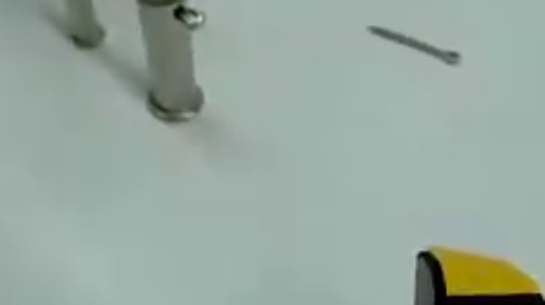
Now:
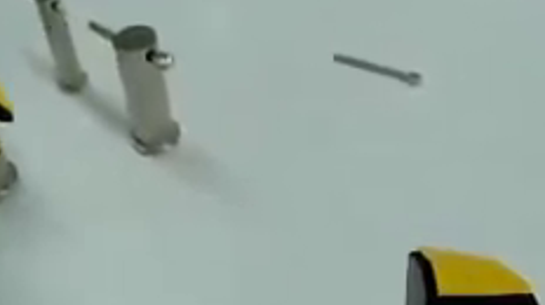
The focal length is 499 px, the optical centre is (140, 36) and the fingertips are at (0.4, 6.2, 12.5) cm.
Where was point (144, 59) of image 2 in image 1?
[172, 16]
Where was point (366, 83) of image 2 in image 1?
[398, 58]
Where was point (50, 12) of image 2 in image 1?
out of view
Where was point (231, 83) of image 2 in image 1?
[258, 47]
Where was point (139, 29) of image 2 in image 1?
out of view
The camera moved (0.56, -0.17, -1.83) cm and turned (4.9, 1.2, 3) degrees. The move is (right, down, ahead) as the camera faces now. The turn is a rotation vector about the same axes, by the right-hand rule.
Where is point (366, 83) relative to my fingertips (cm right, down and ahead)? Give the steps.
Match in image 1: (398, 58)
Lens distortion: too large to triangulate
Estimated depth ≈ 25.3 cm
Right of the camera ≈ 12.4 cm
Down from the camera ≈ 2.6 cm
Offset = (right, down, depth) - fingertips = (12.4, 2.6, 25.3) - (0.4, 6.2, 12.5) = (12.0, -3.6, 12.8) cm
Between the fingers? no
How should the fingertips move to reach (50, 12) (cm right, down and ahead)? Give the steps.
Match in image 1: out of view, so can't triangulate
Estimated depth ≈ 25.5 cm
Right of the camera = (x - centre x) * depth / focal length = (50 - 140) * 25.5 / 499 = -4.6 cm
Down from the camera = (y - centre y) * depth / focal length = (12 - 36) * 25.5 / 499 = -1.2 cm
Offset = (right, down, depth) - fingertips = (-4.6, -1.2, 25.5) - (0.4, 6.2, 12.5) = (-5.0, -7.4, 13.0) cm
Between the fingers? no
